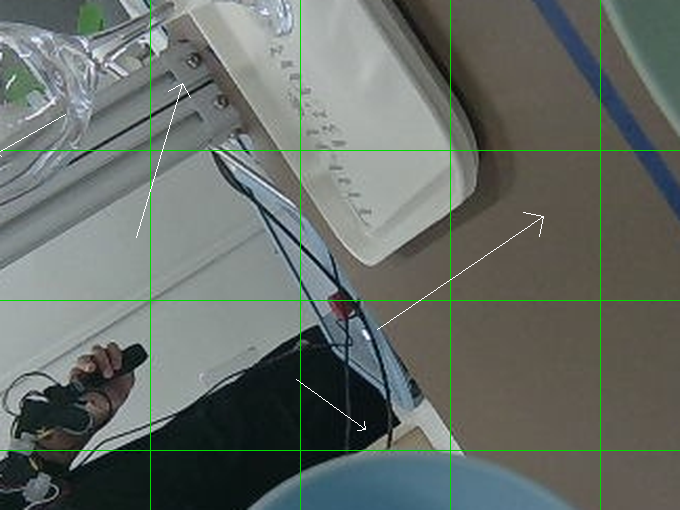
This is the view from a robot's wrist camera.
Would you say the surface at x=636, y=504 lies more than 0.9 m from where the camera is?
No.
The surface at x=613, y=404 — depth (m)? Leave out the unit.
0.389
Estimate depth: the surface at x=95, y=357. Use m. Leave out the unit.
1.388
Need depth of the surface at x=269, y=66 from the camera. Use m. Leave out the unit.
0.529
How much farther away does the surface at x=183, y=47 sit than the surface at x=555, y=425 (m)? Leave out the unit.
0.174
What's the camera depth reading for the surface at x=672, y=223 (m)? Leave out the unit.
0.280
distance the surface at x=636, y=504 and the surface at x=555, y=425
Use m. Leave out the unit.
0.053
